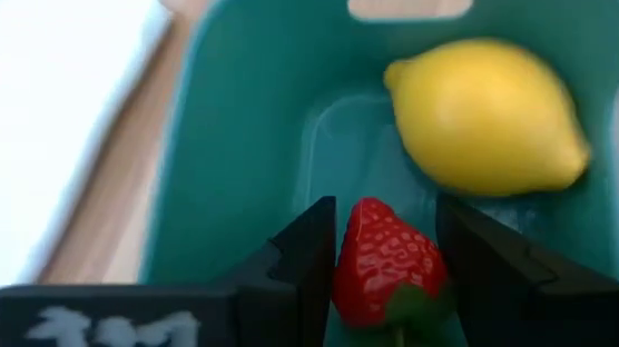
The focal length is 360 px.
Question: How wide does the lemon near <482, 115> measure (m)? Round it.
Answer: Just about 0.04 meters.

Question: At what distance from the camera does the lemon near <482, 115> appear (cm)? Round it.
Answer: I'd estimate 9 centimeters.

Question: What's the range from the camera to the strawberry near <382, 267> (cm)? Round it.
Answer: The strawberry near <382, 267> sits about 9 centimeters away.

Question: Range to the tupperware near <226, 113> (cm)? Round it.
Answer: 10 centimeters, roughly.

